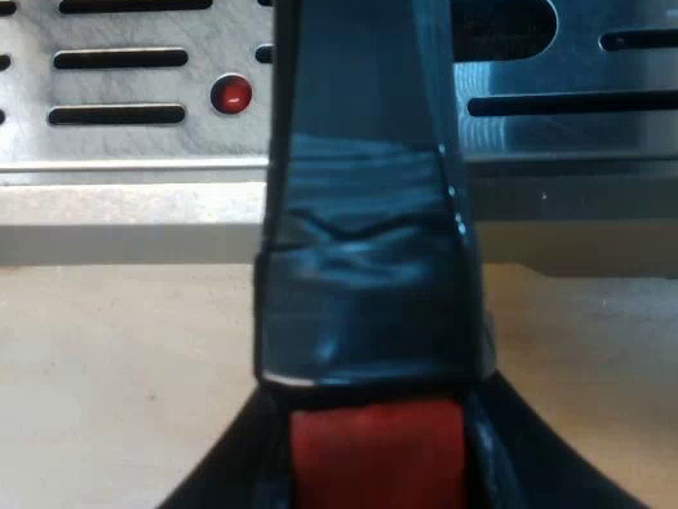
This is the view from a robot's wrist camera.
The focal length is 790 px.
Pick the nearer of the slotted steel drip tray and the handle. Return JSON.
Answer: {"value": "handle"}
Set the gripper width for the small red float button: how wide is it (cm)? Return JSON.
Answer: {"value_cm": 1.1}
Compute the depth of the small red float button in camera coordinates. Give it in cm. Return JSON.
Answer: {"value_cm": 20.6}
